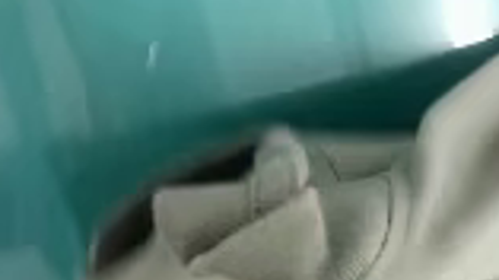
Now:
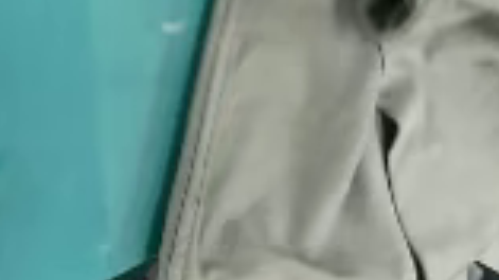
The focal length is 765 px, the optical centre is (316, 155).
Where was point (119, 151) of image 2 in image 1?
out of view
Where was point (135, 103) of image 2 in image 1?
out of view
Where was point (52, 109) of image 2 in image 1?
out of view
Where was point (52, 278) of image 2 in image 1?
out of view
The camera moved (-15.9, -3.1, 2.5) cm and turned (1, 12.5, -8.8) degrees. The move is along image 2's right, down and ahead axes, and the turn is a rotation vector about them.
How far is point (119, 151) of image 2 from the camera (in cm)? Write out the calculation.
Match in image 1: out of view, so can't triangulate
Estimated depth: about 27.3 cm
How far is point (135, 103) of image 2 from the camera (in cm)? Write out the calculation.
Match in image 1: out of view, so can't triangulate
Estimated depth: about 27.5 cm
